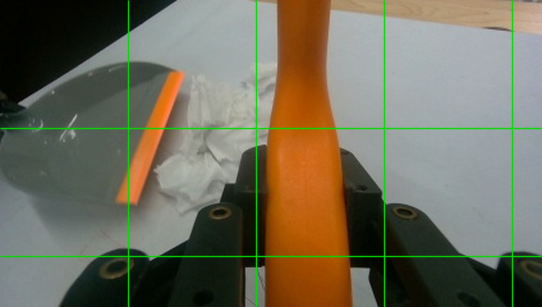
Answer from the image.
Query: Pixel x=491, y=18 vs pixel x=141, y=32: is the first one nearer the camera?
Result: yes
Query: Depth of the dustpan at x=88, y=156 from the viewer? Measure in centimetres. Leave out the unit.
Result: 31.7
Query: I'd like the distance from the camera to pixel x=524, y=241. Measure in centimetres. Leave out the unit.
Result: 17.1
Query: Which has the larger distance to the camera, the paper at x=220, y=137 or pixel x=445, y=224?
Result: paper at x=220, y=137
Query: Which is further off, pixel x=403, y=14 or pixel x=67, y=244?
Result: pixel x=403, y=14
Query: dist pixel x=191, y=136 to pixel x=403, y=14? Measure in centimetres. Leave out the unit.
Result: 34.3
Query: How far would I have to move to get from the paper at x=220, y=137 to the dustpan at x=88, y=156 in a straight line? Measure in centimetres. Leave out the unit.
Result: 17.2
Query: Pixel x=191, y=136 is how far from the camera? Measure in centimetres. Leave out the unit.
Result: 25.3
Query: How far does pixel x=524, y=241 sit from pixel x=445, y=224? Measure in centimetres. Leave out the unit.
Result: 4.2
